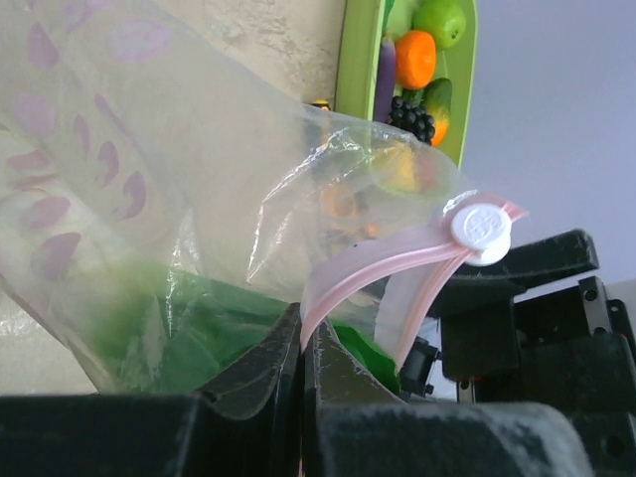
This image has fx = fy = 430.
What's the camera's distance to pixel column 605, row 79? [centimeters] 67.4 cm.
Distance of pixel column 541, row 21 from the lens? [centimeters] 73.4 cm.
In terms of distance to the camera, which is greater: pixel column 28, row 417 or pixel column 634, row 328? Pixel column 634, row 328.
